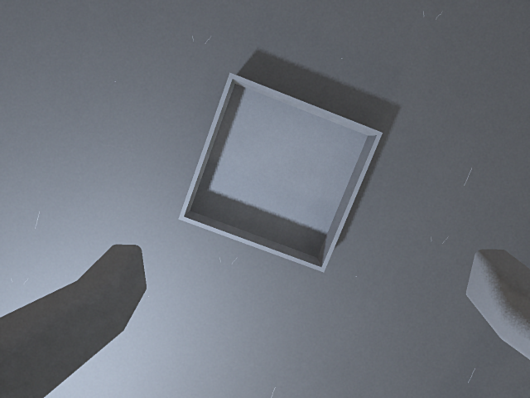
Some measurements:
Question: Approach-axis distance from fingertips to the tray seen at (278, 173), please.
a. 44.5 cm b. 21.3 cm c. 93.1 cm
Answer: b

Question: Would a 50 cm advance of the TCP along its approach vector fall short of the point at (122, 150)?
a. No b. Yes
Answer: a

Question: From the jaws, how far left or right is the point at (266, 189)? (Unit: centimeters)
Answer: left by 1.7 cm

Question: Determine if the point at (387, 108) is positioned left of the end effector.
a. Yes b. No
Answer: b

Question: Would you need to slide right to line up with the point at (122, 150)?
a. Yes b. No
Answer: b

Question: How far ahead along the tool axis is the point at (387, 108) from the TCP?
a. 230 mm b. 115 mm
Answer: a

